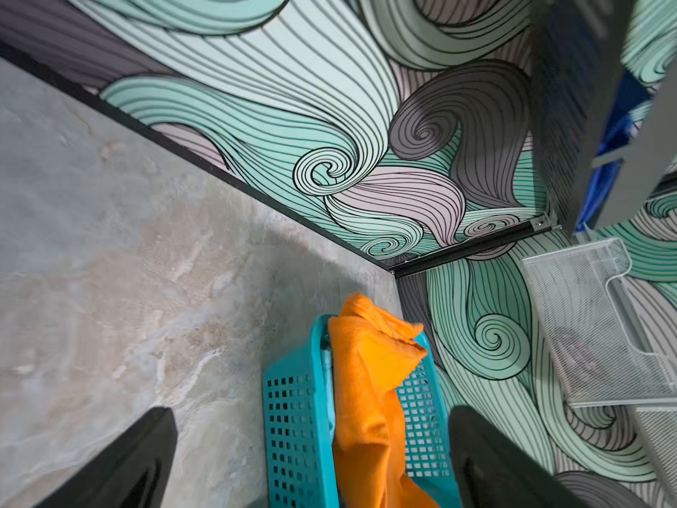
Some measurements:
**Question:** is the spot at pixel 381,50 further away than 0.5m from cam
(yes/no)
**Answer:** no

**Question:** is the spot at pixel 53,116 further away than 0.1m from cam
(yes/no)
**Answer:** yes

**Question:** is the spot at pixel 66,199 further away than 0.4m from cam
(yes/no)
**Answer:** no

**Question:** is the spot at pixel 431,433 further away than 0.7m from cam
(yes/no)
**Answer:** no

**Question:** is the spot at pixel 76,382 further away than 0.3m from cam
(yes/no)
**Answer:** no

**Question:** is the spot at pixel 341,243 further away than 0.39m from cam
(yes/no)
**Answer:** yes

